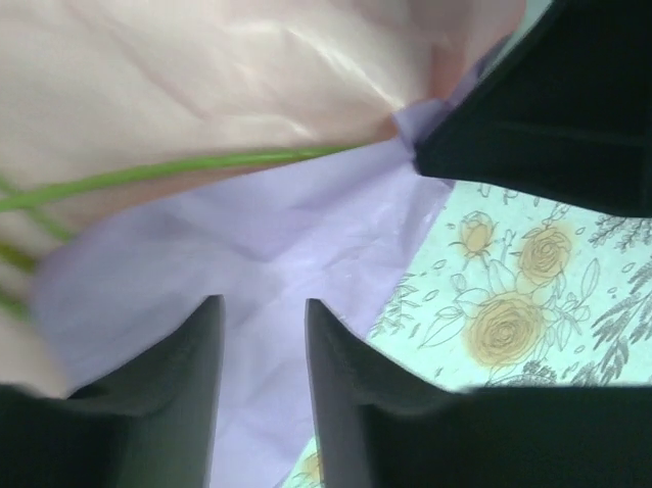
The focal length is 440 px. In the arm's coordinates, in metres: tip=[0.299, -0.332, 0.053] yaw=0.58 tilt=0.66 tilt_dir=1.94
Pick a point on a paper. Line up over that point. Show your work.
Paper: at (549, 296)
Going straight down, the gripper lands at: (253, 272)
Gap right in the image ≈ 0.146 m
Gap up in the image ≈ -0.018 m
Image right, in the arm's axes = (cos(yaw), sin(yaw)) = (cos(0.58), sin(0.58)) = (0.836, 0.548)
Image up, in the arm's axes = (-sin(yaw), cos(yaw)) = (-0.548, 0.836)
Move = gap right × image right + gap up × image up = 0.146 × (0.836, 0.548) + (-0.018) × (-0.548, 0.836) = (0.132, 0.065) m
Goal = tip + move = (0.299, -0.332) + (0.132, 0.065) = (0.431, -0.267) m
Distance to move = √(0.132² + 0.065²) = 0.147 m
Lined up to begin with (within 0.02 m)? 0.147 ≥ 0.02, so no
